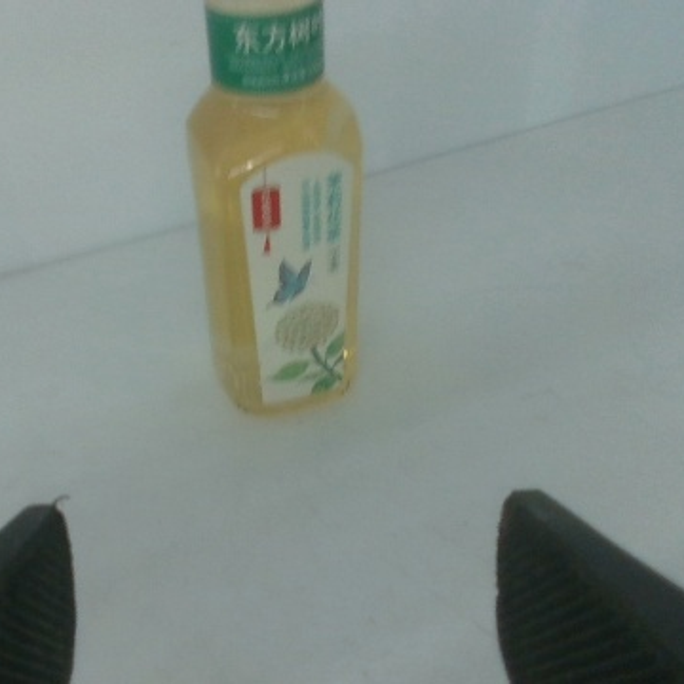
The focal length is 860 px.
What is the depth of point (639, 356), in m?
0.401
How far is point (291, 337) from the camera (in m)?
0.356
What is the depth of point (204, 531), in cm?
33.9
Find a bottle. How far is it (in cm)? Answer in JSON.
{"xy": [276, 141], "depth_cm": 30.1}
